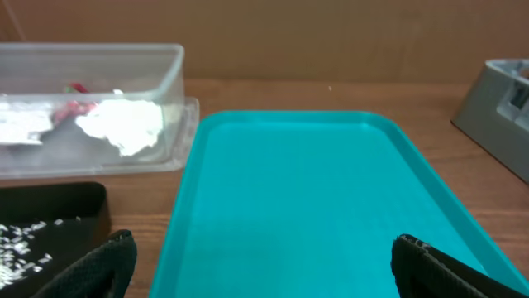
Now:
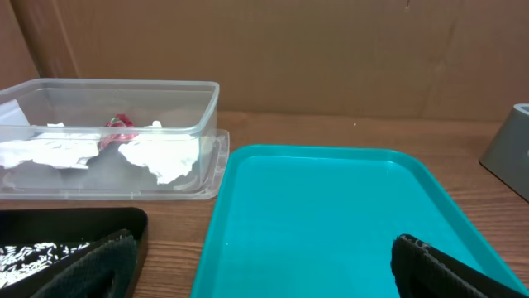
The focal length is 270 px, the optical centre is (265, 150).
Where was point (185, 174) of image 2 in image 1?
[151, 144]
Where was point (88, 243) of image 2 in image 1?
[43, 223]
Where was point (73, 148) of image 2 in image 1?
[22, 122]
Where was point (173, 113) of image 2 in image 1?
[135, 81]
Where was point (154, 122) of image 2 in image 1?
[115, 90]
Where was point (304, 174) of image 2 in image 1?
[278, 140]
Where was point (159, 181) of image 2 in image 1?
[122, 153]
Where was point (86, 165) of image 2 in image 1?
[39, 141]
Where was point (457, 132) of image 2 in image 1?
[431, 93]
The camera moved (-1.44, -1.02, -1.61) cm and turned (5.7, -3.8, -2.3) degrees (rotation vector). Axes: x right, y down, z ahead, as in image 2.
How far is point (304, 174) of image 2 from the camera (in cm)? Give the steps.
Same point in image 1: (278, 140)
Lens distortion: small
Without the rotation = (278, 140) rotated by (-5.7, 3.8, 2.3) degrees = (296, 168)
Disparity in x = 296 - 304 = -8 px, too small to triangulate
Estimated depth ≈ 41.4 cm
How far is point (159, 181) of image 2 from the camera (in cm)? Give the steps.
Same point in image 1: (122, 153)
Lens distortion: small
Without the rotation = (122, 153) rotated by (-5.7, 3.8, 2.3) degrees = (143, 174)
Disparity in x = 143 - 159 = -16 px
Pixels from centre = 143 - 265 = -122 px
Depth = (focal length · move right - pixels from centre · move ahead) / disparity = (270 · (-1.44) - (-122) · (-1.61)) / (-16) = (-388.8 - 196.42) / (-16) = -585.22 / (-16) = 36.6 cm
